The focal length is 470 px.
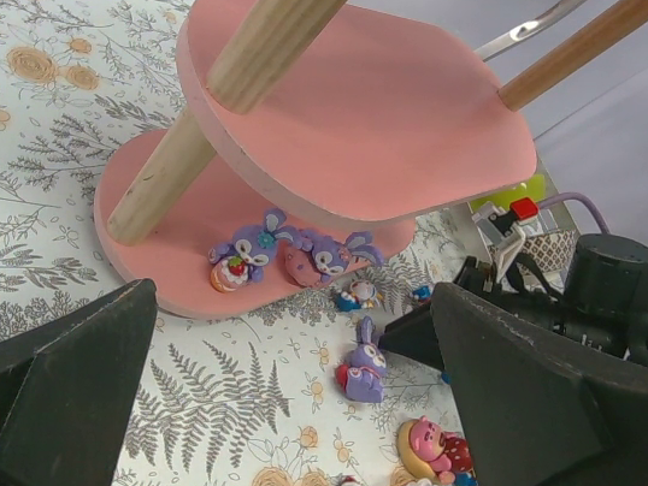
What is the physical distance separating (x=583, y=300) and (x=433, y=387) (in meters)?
0.196

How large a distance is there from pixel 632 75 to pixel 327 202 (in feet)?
2.903

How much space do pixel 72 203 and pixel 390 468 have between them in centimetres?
36.6

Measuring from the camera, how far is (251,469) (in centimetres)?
36.2

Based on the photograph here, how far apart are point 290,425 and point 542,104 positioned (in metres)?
0.798

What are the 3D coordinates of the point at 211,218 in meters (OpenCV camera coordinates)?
(-0.098, -0.021, 0.404)

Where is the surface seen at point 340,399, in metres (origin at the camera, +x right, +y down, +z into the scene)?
(0.015, 0.146, 0.444)

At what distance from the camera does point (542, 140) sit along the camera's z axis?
0.976 metres

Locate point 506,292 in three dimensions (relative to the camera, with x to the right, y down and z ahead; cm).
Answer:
(16.7, 4.6, 44.4)

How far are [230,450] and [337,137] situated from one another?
0.812ft

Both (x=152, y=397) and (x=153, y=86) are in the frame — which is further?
(x=153, y=86)

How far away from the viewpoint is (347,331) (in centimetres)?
48.7

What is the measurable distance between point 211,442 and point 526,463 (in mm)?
307

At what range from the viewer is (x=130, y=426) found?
1.054 feet

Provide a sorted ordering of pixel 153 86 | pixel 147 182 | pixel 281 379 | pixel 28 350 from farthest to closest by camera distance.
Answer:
pixel 153 86, pixel 281 379, pixel 147 182, pixel 28 350

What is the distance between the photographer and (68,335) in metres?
0.093

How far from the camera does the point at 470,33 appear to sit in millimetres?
820

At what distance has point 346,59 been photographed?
1.069ft

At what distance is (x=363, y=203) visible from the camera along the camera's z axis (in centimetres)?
26.7

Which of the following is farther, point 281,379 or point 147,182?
point 281,379

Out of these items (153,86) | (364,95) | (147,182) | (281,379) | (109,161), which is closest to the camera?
(147,182)

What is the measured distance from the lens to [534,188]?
25.53 inches
